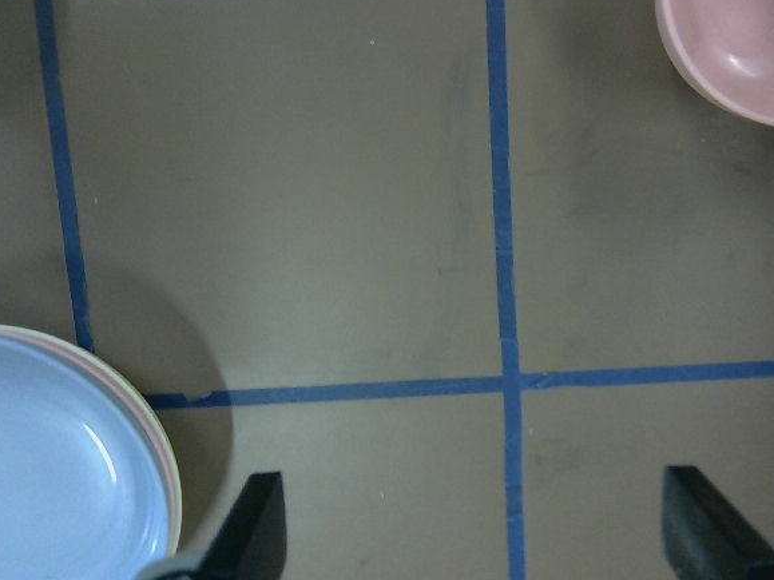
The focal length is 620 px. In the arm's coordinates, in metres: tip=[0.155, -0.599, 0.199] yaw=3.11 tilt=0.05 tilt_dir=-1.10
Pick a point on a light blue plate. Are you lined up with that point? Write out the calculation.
Light blue plate: at (80, 503)
Spot straight below the gripper: (453, 335)
Gap right in the image ≈ -0.225 m
Gap up in the image ≈ -0.096 m
Image right, in the arm's axes = (cos(yaw), sin(yaw)) = (cos(3.11), sin(3.11)) = (-1.000, 0.032)
Image up, in the arm's axes = (-sin(yaw), cos(yaw)) = (-0.032, -1.000)
Move = gap right × image right + gap up × image up = -0.225 × (-1.000, 0.032) + (-0.096) × (-0.032, -1.000) = (0.228, 0.089) m
Goal = tip + move = (0.155, -0.599) + (0.228, 0.089) = (0.383, -0.510) m
Distance to move = √(0.228² + 0.089²) = 0.245 m
Lined up (within 0.02 m)? 0.245 ≥ 0.02, so no
